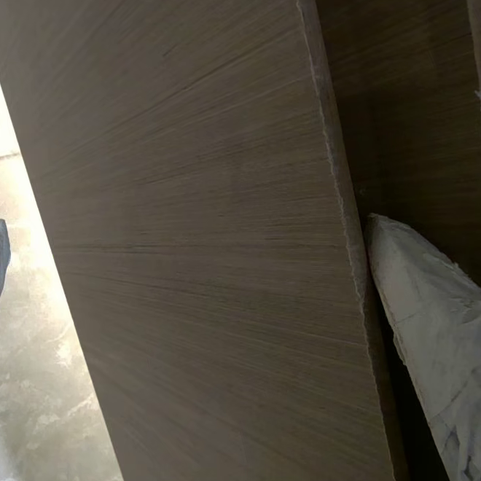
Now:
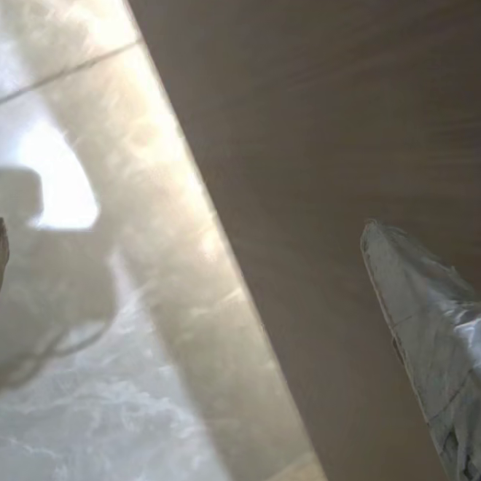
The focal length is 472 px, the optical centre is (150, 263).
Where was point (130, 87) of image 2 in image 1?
[5, 193]
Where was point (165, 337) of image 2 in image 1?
[10, 447]
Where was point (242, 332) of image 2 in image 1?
[91, 443]
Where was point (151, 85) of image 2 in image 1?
[26, 194]
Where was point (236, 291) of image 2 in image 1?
[89, 400]
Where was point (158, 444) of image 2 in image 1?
out of view
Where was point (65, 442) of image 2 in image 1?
out of view
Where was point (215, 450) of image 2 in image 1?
out of view
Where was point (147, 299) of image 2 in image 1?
out of view
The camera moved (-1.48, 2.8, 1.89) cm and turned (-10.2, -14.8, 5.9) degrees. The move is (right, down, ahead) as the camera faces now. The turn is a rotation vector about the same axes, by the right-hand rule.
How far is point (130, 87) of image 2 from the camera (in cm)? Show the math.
Match in image 1: (5, 193)
Lens distortion: small
Without the rotation = (5, 193) rotated by (10.2, 14.8, -5.9) degrees = (118, 118)
Disparity in y = 118 - 87 = 31 px
Pixels from centre = 118 - 263 = -145 px
Depth = (focal length · move down - pixels from centre · move ahead) / disparity = (472 · 2.8 - (-145) · 1.89) / 31 = (1321.6 - (-274.05)) / 31 = 1595.65 / 31 = 51.5 cm
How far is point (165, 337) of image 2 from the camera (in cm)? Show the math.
Match in image 1: (10, 447)
Lens distortion: small
Without the rotation = (10, 447) rotated by (10.2, 14.8, -5.9) degrees = (153, 357)
Disparity in y = 357 - 337 = 20 px
Pixels from centre = 357 - 263 = 94 px
Depth = (focal length · move down - pixels from centre · move ahead) / disparity = (472 · 2.8 - 94 · 1.89) / 20 = (1321.6 - 177.66) / 20 = 1143.94 / 20 = 57.2 cm
